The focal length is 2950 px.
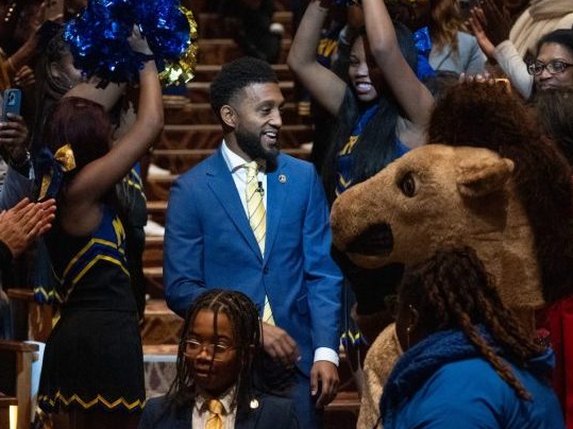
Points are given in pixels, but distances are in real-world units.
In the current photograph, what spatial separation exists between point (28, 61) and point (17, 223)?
6.36 m

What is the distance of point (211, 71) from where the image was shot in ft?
72.8

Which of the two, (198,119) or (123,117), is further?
(198,119)

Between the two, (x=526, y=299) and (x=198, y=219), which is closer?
(x=526, y=299)

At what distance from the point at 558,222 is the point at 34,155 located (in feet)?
22.4

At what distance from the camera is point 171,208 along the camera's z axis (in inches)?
394

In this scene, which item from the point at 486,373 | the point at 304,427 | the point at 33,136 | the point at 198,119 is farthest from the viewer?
the point at 198,119

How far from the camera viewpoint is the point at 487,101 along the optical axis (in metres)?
6.20

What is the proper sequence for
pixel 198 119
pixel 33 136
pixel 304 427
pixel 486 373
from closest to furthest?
pixel 486 373, pixel 304 427, pixel 33 136, pixel 198 119

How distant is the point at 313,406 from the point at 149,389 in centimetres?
480

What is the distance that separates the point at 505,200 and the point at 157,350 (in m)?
9.21

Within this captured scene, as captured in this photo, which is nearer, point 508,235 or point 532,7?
point 508,235

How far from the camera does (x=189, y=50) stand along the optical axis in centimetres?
1056

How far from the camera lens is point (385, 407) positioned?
212 inches

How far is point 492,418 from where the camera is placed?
5.08m

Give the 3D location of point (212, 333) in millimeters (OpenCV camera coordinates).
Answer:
(-213, 342, 8424)

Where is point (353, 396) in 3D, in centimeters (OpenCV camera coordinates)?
(33, 91, 1466)

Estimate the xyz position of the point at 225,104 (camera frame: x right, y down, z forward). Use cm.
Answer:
(-21, -38, 1017)

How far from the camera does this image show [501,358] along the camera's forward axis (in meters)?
5.28

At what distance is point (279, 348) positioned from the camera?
928cm

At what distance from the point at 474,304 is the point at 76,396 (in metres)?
4.34

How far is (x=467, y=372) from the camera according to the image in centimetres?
516

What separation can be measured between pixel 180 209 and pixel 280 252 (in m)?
0.37
